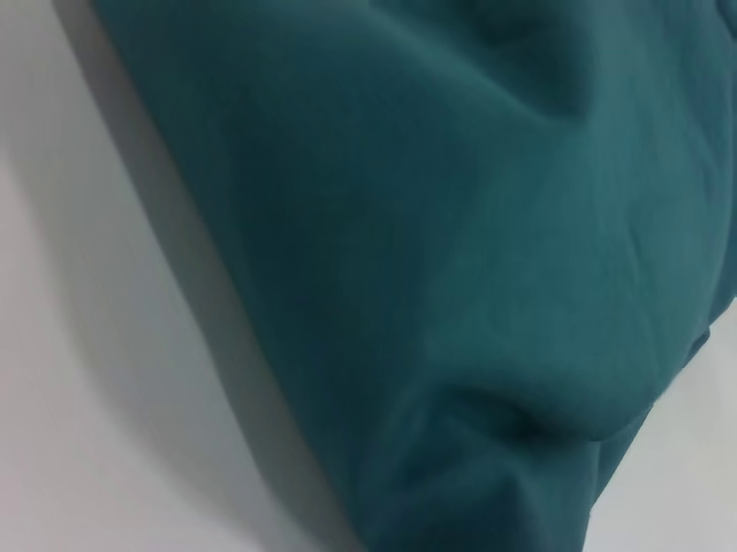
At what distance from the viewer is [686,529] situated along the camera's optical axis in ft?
0.996

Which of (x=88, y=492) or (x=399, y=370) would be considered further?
(x=399, y=370)

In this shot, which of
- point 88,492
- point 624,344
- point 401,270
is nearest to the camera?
point 88,492

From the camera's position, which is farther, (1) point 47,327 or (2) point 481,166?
(2) point 481,166

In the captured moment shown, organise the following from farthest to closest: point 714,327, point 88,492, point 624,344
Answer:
point 714,327 > point 624,344 > point 88,492

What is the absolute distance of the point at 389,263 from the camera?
17.3 cm

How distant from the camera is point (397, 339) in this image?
173mm

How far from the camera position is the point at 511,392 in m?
0.181

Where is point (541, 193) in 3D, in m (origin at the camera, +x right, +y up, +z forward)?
(0.047, 0.022, 0.181)

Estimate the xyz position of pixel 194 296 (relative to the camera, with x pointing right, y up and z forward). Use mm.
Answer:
(-42, -4, 176)

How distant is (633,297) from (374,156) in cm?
8.8

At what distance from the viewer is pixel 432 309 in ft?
0.561

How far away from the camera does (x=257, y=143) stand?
0.579ft

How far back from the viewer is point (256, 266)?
7.05 inches

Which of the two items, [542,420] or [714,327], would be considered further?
[714,327]

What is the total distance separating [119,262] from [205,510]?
2.40 inches

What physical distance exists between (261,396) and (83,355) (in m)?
0.046

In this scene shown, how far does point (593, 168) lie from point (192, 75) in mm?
109

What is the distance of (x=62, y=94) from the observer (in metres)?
0.166

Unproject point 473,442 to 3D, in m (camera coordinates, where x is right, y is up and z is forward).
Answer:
(0.029, -0.042, 0.184)

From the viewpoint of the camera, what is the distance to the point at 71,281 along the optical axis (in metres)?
0.157

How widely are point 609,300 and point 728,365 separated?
23.1 cm

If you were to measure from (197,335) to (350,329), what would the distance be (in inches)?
1.49
